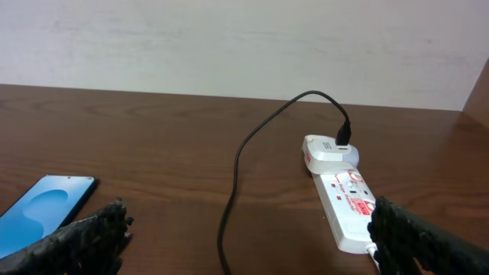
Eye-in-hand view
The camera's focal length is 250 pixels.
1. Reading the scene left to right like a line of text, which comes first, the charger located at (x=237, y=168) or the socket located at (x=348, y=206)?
the charger
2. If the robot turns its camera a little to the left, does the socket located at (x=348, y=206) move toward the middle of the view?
no
